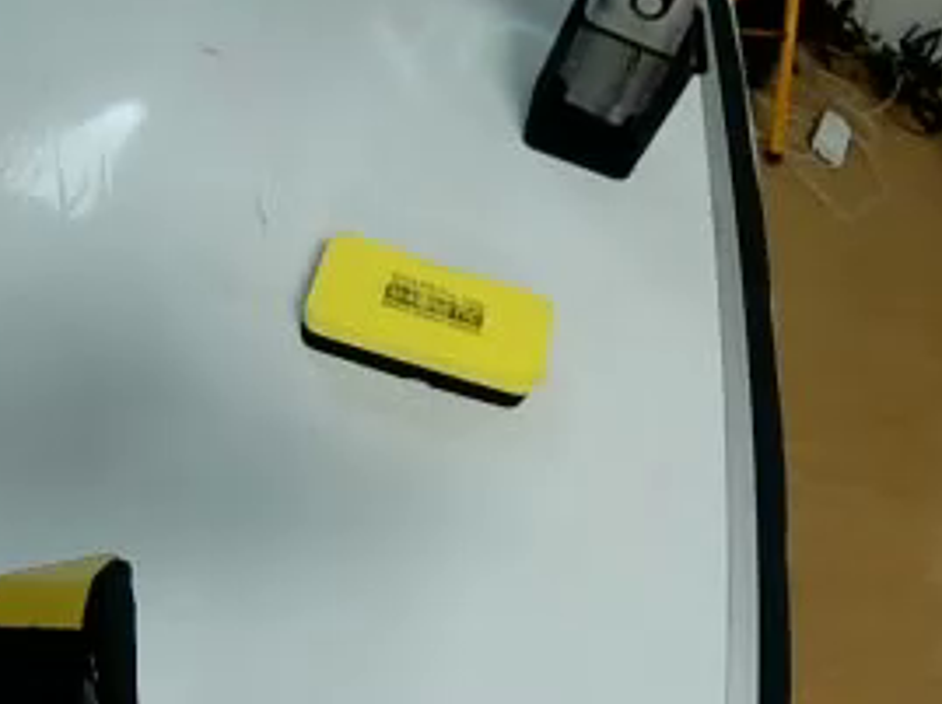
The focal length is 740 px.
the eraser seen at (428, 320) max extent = 11.7 cm
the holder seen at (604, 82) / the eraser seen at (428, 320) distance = 16.8 cm
